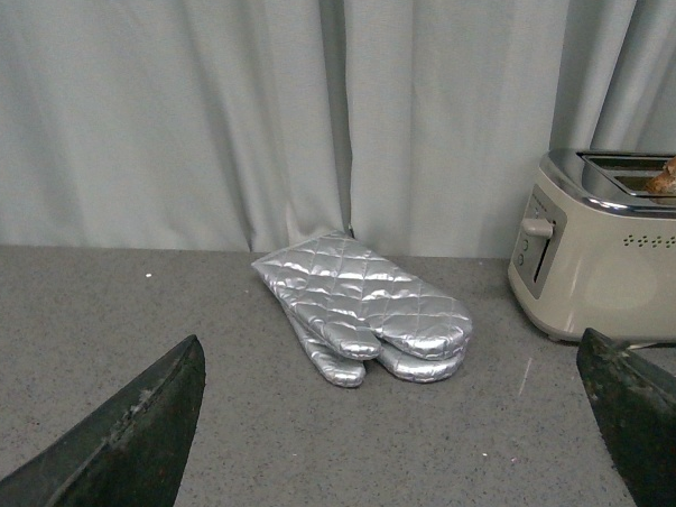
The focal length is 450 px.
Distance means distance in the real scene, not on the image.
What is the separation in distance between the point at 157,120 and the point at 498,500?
56.5 centimetres

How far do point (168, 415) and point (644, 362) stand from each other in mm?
89

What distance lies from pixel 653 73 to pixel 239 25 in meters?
0.508

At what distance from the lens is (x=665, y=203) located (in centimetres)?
41.3

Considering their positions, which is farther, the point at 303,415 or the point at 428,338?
the point at 428,338

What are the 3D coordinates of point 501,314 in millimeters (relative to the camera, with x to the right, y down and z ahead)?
(207, 77, 560)

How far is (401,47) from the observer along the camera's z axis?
0.514m

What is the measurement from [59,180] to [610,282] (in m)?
0.706

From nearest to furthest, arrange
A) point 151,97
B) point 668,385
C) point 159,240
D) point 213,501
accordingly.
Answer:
1. point 668,385
2. point 213,501
3. point 151,97
4. point 159,240

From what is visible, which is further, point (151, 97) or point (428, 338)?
point (151, 97)

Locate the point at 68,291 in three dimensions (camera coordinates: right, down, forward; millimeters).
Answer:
(-353, 49, 586)

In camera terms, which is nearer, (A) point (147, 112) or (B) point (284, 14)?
(B) point (284, 14)

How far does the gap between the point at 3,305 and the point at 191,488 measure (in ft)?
1.251

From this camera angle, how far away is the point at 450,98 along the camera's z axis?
55.5 cm

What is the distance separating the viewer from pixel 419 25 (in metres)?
0.515

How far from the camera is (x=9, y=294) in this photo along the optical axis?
1.892 ft

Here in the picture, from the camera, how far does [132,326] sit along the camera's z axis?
20.75 inches

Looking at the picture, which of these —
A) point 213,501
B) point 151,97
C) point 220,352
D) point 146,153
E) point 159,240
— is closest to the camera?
point 213,501

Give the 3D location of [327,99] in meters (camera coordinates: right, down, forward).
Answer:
(-0.012, -0.191, 0.558)

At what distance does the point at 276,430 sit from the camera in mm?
407

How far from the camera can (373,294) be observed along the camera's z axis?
54.1cm

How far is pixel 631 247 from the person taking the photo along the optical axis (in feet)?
1.406

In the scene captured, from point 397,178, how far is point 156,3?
349 millimetres
